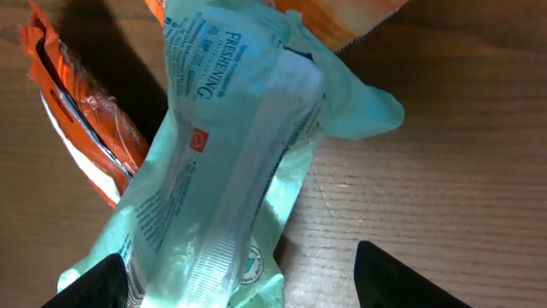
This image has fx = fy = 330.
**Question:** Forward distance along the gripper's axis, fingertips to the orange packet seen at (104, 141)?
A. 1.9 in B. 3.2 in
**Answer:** A

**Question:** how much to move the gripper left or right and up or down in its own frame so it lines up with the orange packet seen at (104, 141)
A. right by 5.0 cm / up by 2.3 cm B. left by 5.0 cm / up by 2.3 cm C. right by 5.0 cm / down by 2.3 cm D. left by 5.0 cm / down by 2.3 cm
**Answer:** B

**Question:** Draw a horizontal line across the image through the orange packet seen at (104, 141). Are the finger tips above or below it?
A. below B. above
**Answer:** A

